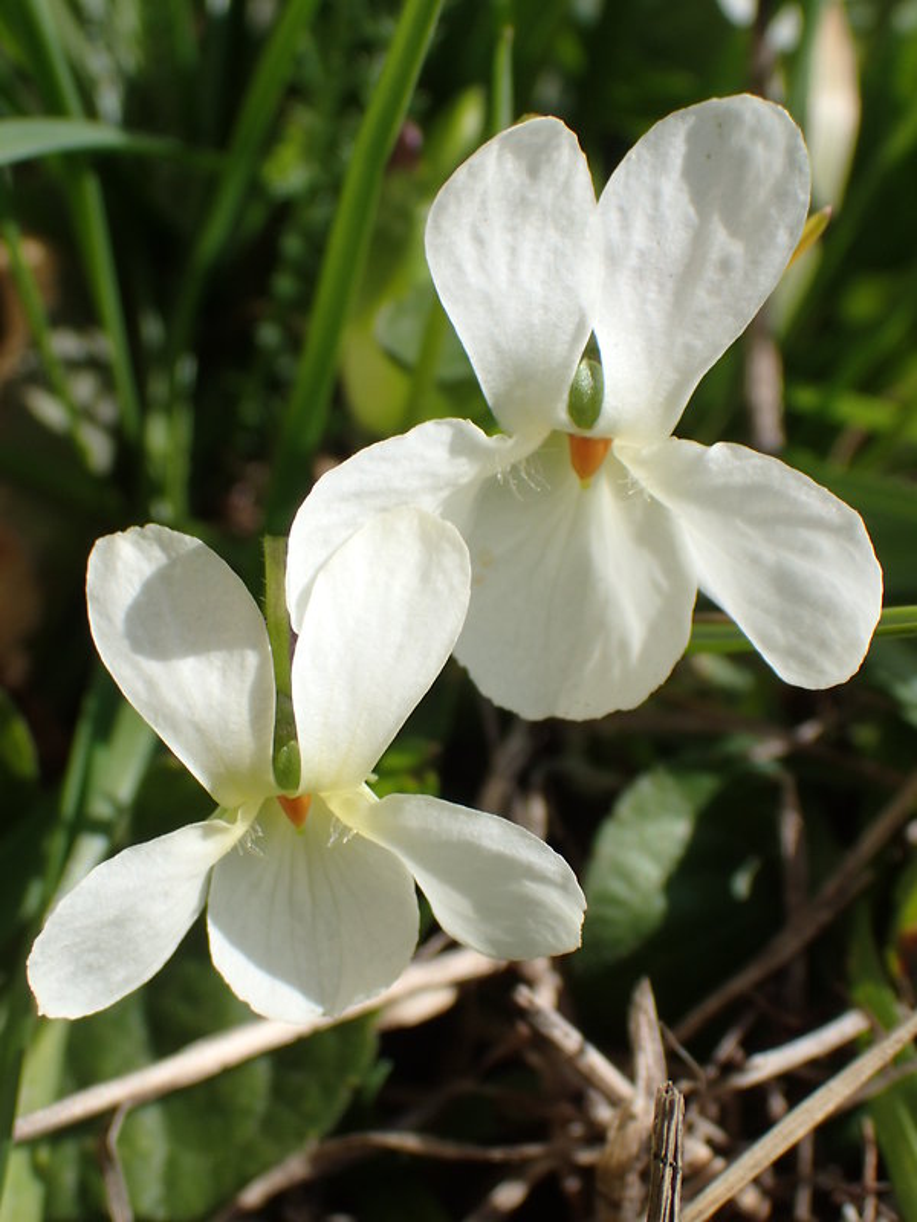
I'd like to know the distance between the dry brown stick at (x=243, y=1047) and the green leaf at (x=677, y=888). Use cm. A rough figure will do.
Answer: A straight line from the dry brown stick at (x=243, y=1047) to the green leaf at (x=677, y=888) would be 2 cm long.
How far from the camera would you say the white violet flower at (x=604, y=436) is in cm? A rough figure will do.
Answer: From the look of it, the white violet flower at (x=604, y=436) is 7 cm from the camera.
Quick one: depth of the green leaf at (x=677, y=888) in cm? A rough figure will do.
Answer: The green leaf at (x=677, y=888) lies at roughly 8 cm from the camera.
